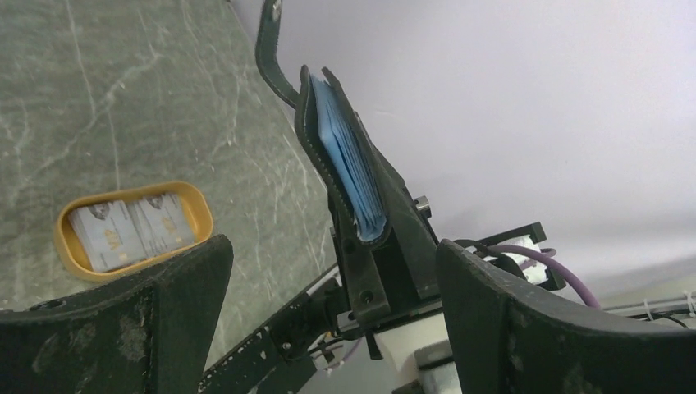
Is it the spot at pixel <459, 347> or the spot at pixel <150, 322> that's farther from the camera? the spot at pixel <459, 347>
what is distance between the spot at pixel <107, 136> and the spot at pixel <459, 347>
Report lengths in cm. 57.8 cm
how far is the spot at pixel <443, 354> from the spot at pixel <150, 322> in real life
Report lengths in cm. 14.5 cm
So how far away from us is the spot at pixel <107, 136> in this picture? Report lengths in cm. 51.7 cm
